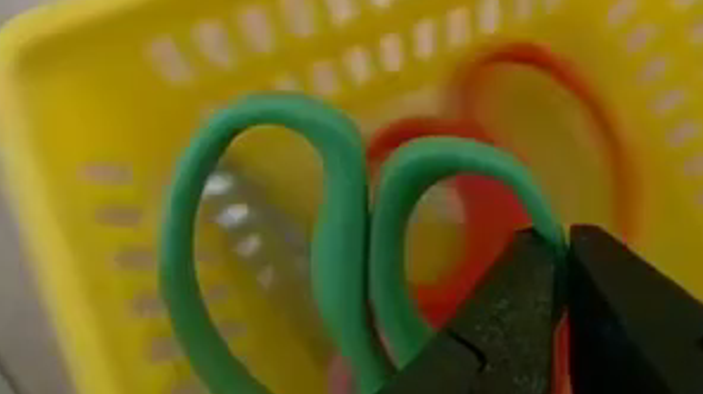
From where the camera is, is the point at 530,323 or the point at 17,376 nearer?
the point at 530,323

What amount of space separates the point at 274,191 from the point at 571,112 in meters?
0.063

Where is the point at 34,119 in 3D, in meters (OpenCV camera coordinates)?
(-0.039, -0.010, 0.105)

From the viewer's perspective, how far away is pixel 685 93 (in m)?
0.142

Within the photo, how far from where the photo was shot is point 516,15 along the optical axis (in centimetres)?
14.9

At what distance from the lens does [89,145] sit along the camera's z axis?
118 millimetres

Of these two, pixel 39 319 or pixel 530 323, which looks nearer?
pixel 530 323

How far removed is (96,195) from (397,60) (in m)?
0.062

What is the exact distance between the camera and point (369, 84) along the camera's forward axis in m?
0.154

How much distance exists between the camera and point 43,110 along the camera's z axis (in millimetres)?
107

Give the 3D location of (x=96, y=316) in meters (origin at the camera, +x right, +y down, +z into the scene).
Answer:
(-0.031, 0.014, 0.103)

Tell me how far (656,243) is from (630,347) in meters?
0.092

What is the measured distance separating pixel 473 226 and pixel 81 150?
7.4 centimetres

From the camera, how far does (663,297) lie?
7.7cm

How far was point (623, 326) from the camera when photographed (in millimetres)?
72

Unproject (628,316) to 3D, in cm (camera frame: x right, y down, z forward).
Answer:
(2.7, 1.2, 7.3)

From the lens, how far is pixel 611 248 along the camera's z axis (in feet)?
0.302

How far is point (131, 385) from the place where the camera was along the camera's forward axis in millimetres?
107

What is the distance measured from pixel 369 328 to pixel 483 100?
62mm

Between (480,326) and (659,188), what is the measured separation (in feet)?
0.307
